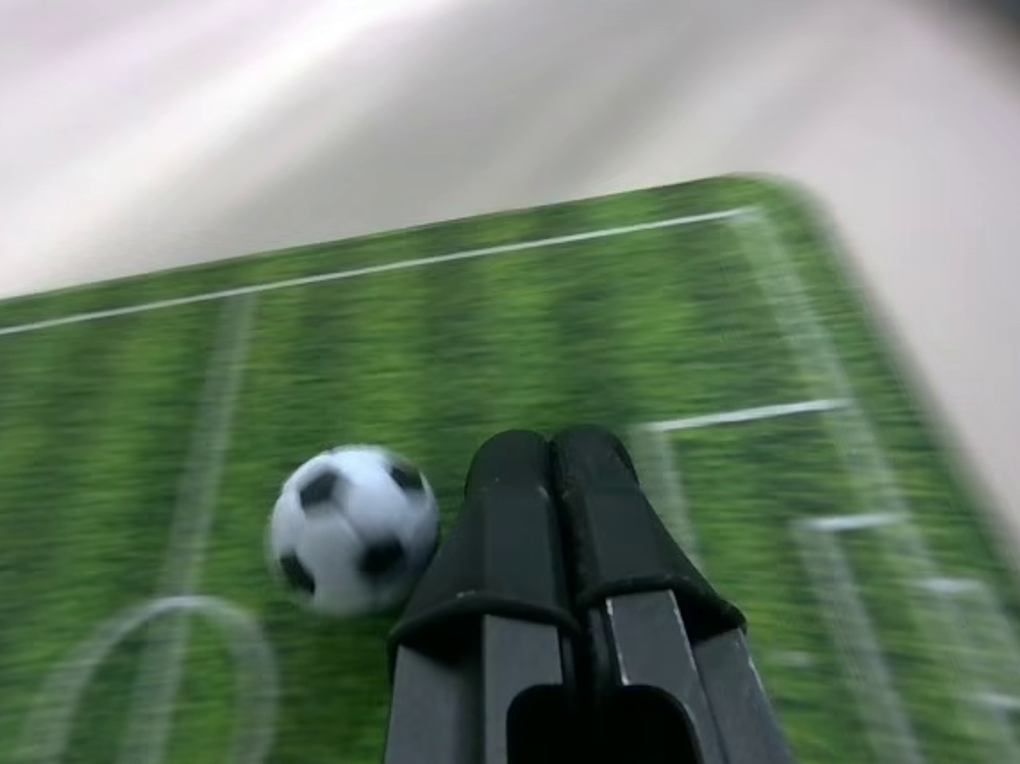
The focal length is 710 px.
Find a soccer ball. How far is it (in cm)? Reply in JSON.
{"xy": [351, 527], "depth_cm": 9.0}
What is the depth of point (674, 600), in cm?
6.9
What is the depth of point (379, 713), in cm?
9.4
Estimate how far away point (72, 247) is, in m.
0.176
